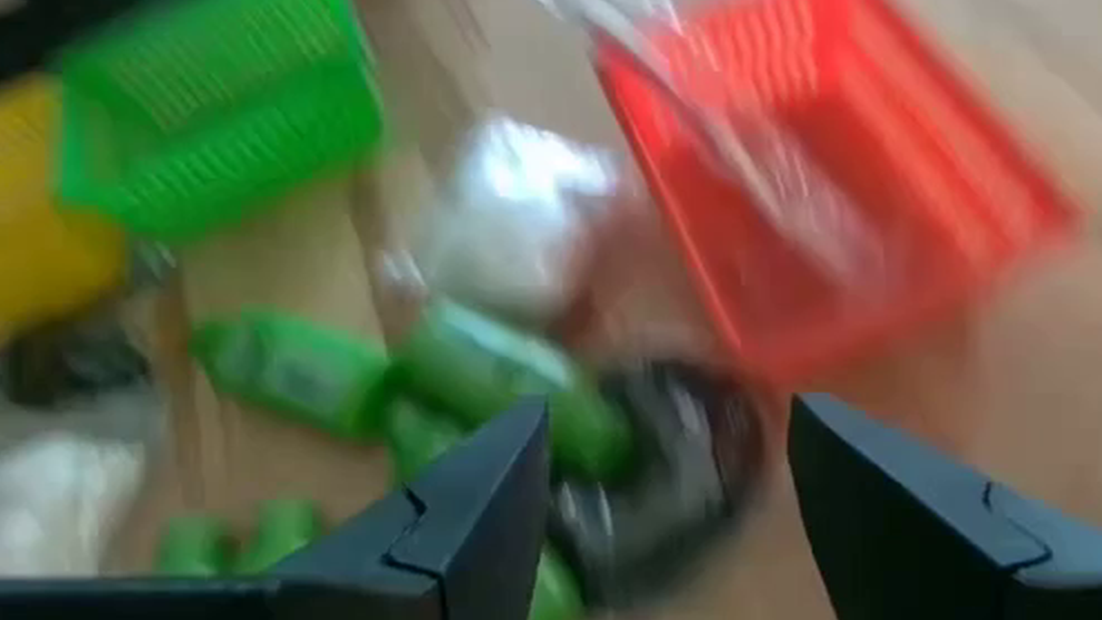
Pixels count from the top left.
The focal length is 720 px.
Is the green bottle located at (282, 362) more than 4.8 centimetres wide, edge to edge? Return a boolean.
False

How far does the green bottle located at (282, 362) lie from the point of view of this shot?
11.1 inches

